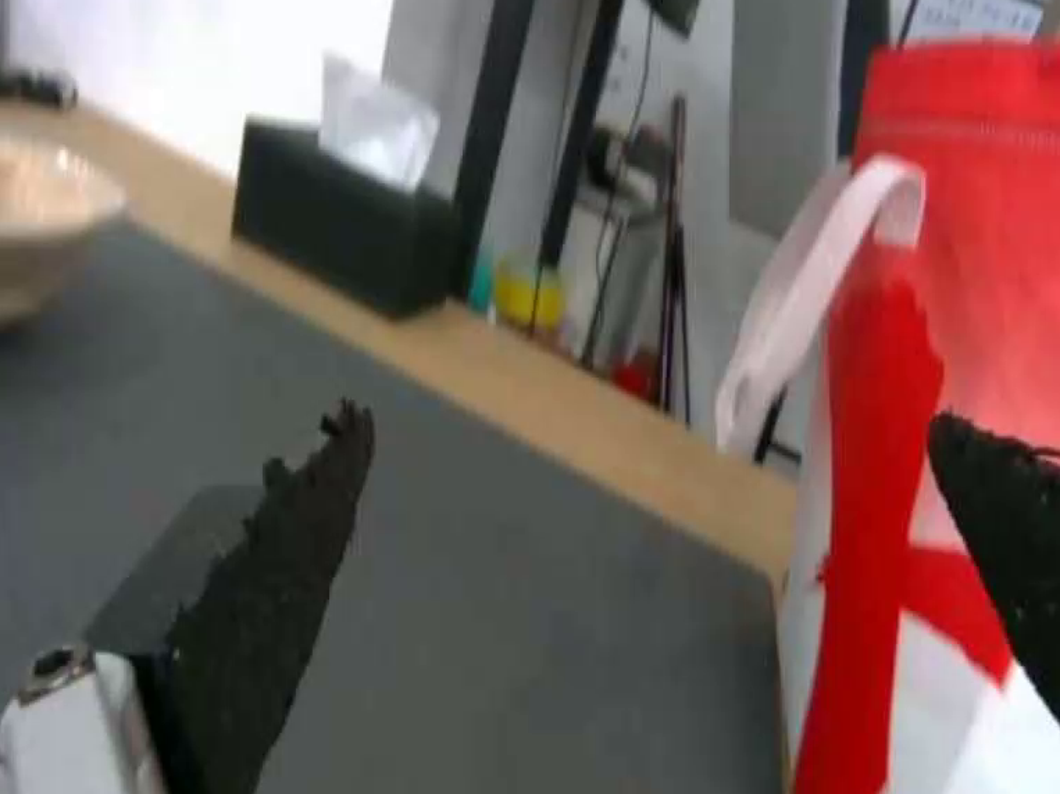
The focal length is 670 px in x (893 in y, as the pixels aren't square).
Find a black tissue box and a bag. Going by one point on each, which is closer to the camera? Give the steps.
Black tissue box: pixel (385, 243), depth ~ 71.4 cm
Bag: pixel (1052, 282), depth ~ 20.9 cm
Compare the depths: 20.9 < 71.4
Answer: bag
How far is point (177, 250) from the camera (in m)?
0.642
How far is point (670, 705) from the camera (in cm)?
39.8
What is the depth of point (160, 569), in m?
0.084
